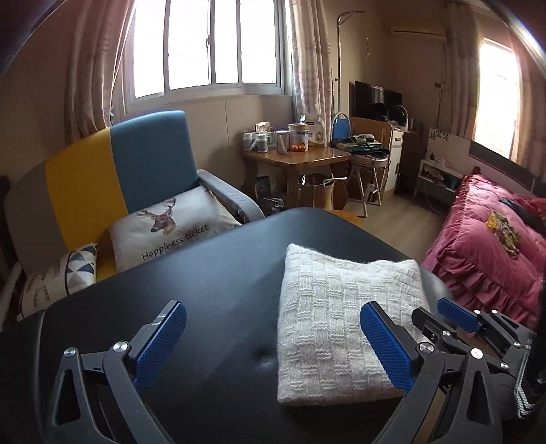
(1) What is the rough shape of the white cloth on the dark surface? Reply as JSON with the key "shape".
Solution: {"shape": "roughly rectangular"}
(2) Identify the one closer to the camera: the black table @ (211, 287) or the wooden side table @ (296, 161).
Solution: the black table
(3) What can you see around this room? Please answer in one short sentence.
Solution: I can see a dark tabletop with a white cloth, a striped seat with cushions, a wooden table with jars, a bed with pink bedding, windows and curtains.
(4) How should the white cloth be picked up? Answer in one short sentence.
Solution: Pinch a loose edge or corner gently and lift it slowly so it doesn't snag.
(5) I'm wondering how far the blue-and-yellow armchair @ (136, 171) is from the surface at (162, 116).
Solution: 11.2 inches
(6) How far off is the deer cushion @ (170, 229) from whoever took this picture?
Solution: 28.2 inches
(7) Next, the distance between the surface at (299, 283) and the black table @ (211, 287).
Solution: 7.0 inches
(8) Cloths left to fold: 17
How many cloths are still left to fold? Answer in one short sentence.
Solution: There are 17 cloths left to fold.
